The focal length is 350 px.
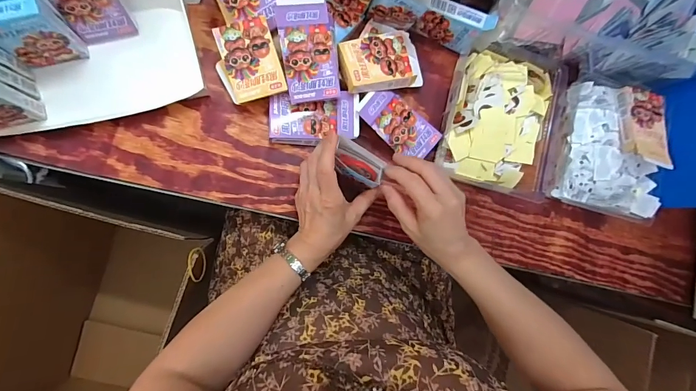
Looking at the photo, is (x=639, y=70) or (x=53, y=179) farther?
(x=53, y=179)

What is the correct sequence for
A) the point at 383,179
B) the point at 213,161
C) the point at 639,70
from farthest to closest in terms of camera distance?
the point at 639,70 → the point at 213,161 → the point at 383,179

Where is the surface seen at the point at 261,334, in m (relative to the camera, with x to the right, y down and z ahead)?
(-0.097, 0.154, 0.392)

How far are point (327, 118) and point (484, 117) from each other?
225 mm

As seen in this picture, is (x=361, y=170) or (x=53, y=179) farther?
(x=53, y=179)

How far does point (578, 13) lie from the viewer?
475 mm

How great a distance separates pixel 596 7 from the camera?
0.473m

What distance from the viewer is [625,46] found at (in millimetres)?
492

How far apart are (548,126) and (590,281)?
267 millimetres

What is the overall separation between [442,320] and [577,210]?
285mm

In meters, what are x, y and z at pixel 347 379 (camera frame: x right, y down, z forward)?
(-0.001, 0.133, 0.256)

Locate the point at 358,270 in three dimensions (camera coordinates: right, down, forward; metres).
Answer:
(0.015, 0.108, 0.508)

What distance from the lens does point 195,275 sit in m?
0.447

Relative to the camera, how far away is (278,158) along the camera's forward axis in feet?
1.614

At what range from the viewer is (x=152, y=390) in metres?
0.321

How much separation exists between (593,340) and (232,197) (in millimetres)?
671

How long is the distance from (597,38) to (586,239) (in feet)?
1.008

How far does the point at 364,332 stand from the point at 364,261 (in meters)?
0.151

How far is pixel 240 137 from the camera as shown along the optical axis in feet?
1.588

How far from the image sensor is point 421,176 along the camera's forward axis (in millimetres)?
394

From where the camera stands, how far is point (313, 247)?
1.396 feet

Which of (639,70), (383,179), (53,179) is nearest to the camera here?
(383,179)

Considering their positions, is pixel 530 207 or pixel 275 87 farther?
pixel 530 207
